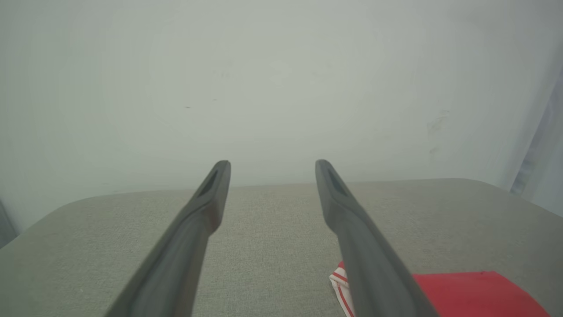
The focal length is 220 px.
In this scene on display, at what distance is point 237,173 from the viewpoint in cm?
69.1

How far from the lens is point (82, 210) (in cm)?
41.0

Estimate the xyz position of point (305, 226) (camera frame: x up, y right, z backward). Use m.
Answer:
(-0.129, 0.041, -0.366)

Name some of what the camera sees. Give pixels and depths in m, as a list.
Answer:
- garment [466,293]: 0.232 m

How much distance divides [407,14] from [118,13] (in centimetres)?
77.9

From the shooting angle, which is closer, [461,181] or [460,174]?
[461,181]

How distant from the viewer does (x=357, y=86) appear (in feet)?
2.17

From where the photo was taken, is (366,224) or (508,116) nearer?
(366,224)

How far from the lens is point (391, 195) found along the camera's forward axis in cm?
48.4

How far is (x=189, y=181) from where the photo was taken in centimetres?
67.8

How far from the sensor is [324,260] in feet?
0.98

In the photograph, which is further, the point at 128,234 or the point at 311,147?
the point at 311,147

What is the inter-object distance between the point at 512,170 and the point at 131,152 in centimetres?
147.0

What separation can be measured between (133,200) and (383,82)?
74.2 cm

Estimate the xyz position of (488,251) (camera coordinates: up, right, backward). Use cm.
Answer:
(-15.8, 32.4, -32.0)

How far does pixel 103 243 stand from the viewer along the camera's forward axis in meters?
0.32

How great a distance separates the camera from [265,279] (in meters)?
0.27

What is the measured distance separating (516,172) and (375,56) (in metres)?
0.88
